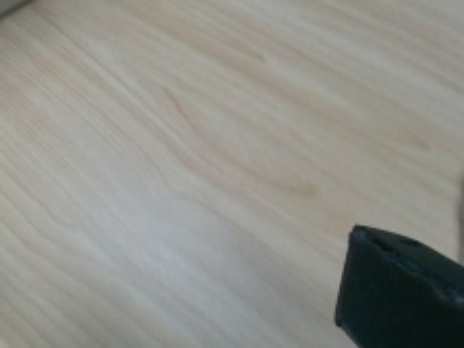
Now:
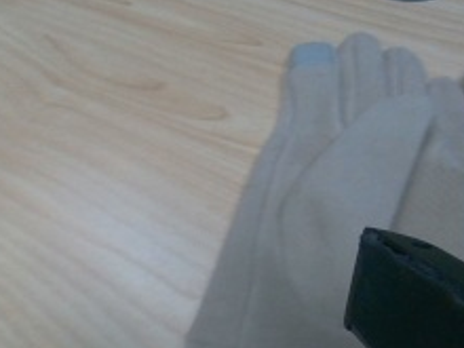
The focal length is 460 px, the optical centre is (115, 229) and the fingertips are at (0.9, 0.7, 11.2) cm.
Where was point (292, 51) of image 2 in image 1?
out of view
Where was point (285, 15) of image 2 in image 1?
[454, 110]
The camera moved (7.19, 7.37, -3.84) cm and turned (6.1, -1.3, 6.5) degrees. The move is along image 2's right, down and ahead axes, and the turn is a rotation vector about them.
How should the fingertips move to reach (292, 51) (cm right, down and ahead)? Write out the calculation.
Match in image 1: out of view, so can't triangulate
Depth by eye ≈ 24.8 cm
Right of the camera = (x − centre x) × depth ÷ focal length = (292 − 115) × 24.8 ÷ 460 = 9.5 cm
Down from the camera = (y − centre y) × depth ÷ focal length = (51 − 229) × 24.8 ÷ 460 = -9.6 cm
From the fingertips = (right, down, depth) − fingertips = (9.5, -9.6, 24.8) − (0.9, 0.7, 11.2) = (8.6, -10.3, 13.6) cm
Would closing now pinch that exact spot? no
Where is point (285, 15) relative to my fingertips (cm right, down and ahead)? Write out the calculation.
Match in image 1: (454, 110)
Lens distortion: small
Corrected for the turn = (454, 110) rotated by (-6.1, 1.3, -6.5) degrees = (448, 122)
Shift in x = 448 − 285 = 163 px
Pixels from centre = 448 − 115 = 333 px
Depth = (focal length × move right − pixels from centre × move ahead) ÷ shift = (460 × 7.19 − 333 × (-3.84)) ÷ 163 = (3307.4 − (-1278.72)) ÷ 163 = 4586.12 ÷ 163 = 28.1 cm
Right of the camera = (x − centre x) × depth ÷ focal length = (285 − 115) × 28.1 ÷ 460 = 10.4 cm
Down from the camera = (y − centre y) × depth ÷ focal length = (15 − 229) × 28.1 ÷ 460 = -13.1 cm
From the fingertips = (right, down, depth) − fingertips = (10.4, -13.1, 28.1) − (0.9, 0.7, 11.2) = (9.5, -13.8, 16.9) cm
Would closing now pinch that exact spot? no
